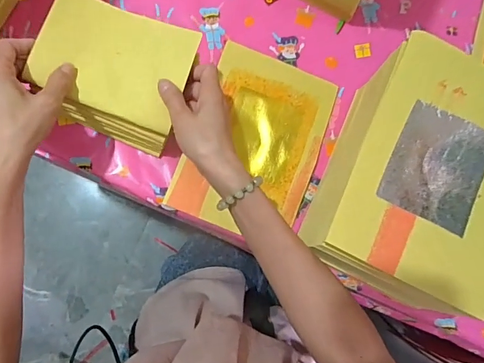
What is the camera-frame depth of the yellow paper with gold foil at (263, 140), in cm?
47.3
